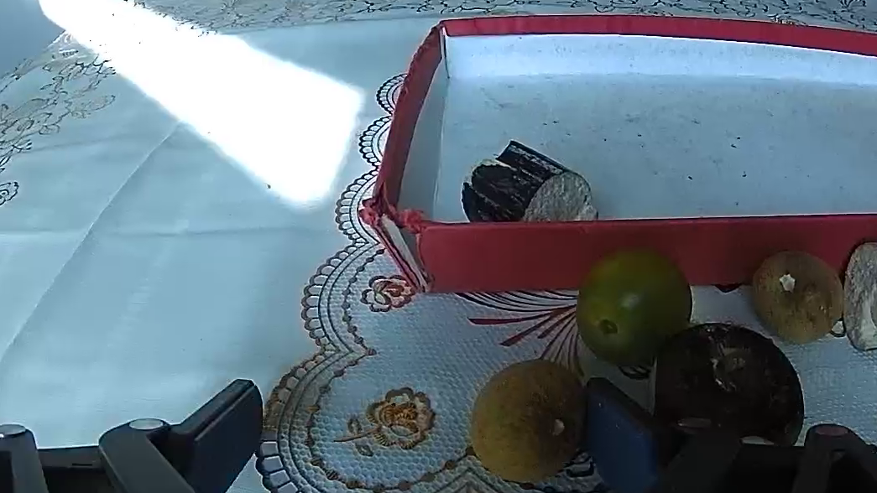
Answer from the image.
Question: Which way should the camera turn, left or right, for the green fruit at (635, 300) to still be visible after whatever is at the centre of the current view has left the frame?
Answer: right

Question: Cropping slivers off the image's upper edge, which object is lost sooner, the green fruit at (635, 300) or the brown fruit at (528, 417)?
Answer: the green fruit

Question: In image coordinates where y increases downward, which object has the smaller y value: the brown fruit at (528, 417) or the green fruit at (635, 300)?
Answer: the green fruit

